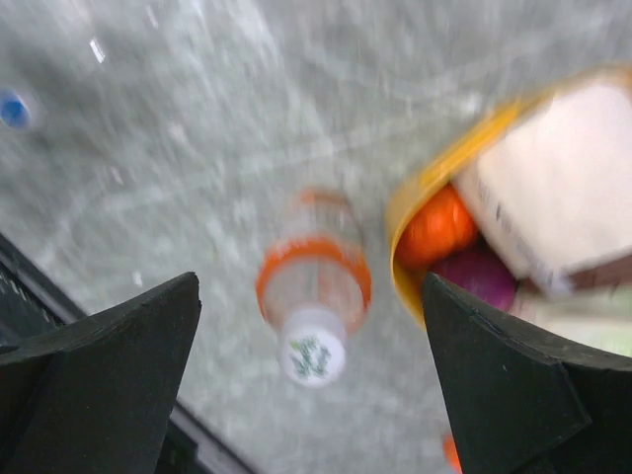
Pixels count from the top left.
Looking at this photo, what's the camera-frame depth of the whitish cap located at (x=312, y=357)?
Roughly 16.5cm from the viewpoint.
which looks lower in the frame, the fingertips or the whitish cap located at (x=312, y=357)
In the frame, the whitish cap located at (x=312, y=357) appears lower than the fingertips.
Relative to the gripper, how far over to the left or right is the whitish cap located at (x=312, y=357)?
Close to 0.1cm right.
